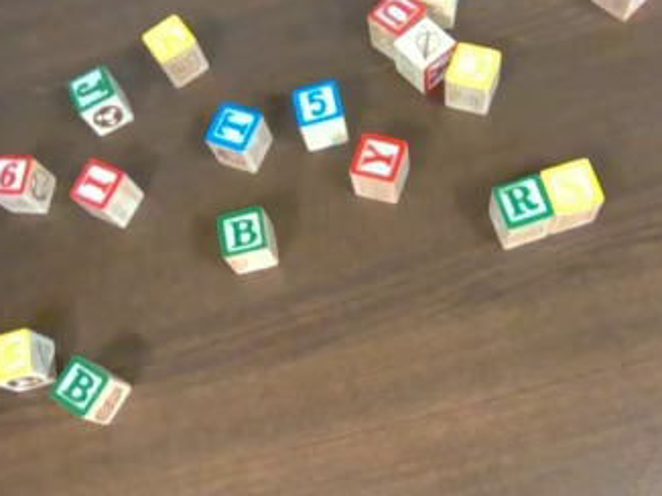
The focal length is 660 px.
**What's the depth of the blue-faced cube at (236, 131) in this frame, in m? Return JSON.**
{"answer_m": 0.438}

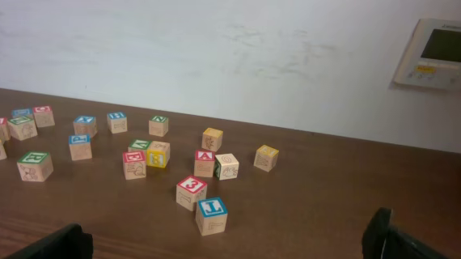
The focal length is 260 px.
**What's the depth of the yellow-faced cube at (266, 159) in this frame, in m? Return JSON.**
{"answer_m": 0.447}

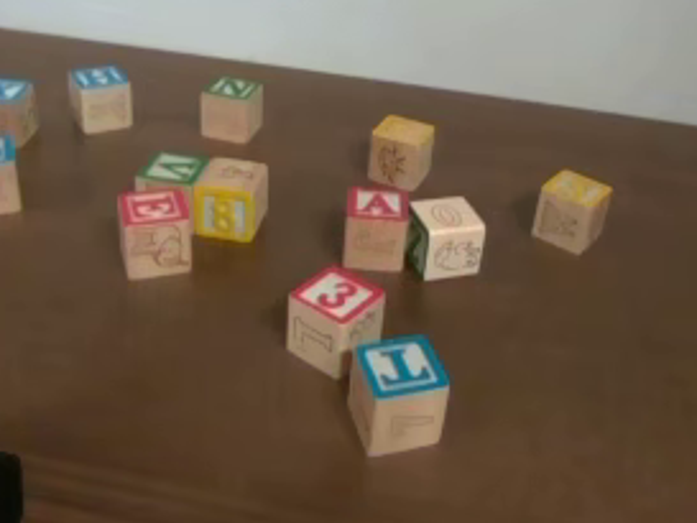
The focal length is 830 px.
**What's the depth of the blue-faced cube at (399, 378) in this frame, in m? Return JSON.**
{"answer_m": 0.310}

